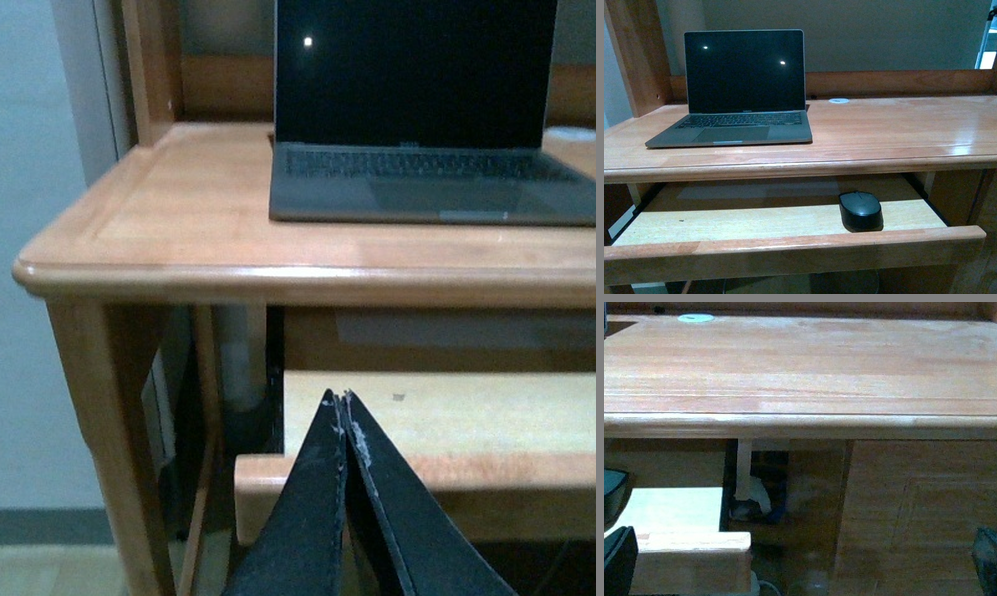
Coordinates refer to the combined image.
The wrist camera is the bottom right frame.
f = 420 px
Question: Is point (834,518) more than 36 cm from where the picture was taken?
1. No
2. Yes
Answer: 2

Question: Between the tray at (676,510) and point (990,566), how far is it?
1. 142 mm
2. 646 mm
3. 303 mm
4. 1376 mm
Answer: 3

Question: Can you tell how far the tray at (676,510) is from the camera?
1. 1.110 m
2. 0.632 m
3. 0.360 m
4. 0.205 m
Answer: 3

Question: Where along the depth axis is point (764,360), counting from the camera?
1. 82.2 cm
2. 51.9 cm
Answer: 2

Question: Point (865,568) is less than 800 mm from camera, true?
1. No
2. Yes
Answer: 2

